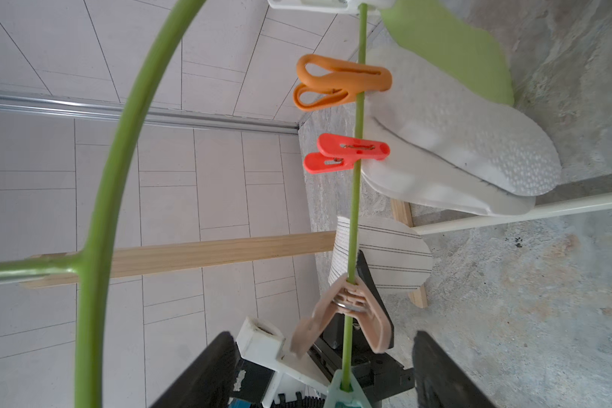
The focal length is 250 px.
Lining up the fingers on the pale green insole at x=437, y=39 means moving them 85 mm right and 102 mm up.
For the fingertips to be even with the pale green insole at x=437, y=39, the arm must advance 152 mm.
